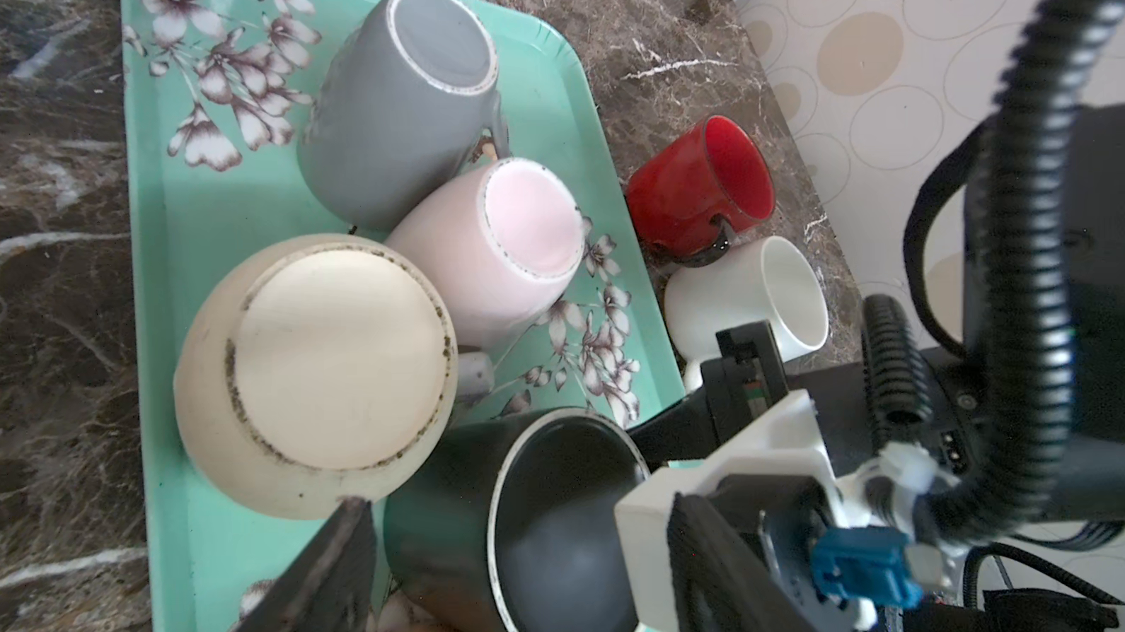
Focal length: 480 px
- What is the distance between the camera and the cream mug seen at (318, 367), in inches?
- 5.5 inches
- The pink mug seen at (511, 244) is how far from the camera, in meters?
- 0.184 meters
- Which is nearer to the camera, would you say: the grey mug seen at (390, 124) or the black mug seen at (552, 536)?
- The black mug
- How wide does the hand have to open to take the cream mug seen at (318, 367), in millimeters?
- 79 millimeters
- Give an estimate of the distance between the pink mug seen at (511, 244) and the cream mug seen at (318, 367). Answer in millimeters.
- 79 millimeters
